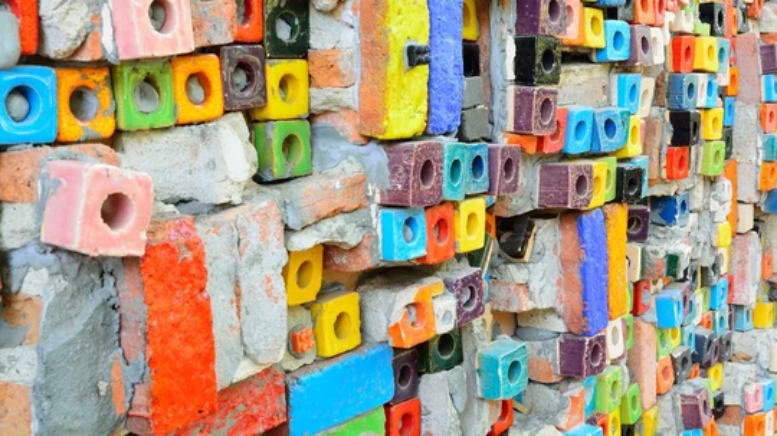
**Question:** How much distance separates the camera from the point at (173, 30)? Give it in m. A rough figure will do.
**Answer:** Around 1.57 m.

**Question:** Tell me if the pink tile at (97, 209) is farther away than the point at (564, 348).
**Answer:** No.

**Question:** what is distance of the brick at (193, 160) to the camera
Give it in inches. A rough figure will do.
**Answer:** Around 66 in.

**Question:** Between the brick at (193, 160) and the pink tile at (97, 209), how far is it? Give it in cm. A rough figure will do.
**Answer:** Around 22 cm.

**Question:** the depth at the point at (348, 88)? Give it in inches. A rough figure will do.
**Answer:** Around 72 in.

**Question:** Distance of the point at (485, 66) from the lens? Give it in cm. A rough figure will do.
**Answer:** Around 217 cm.

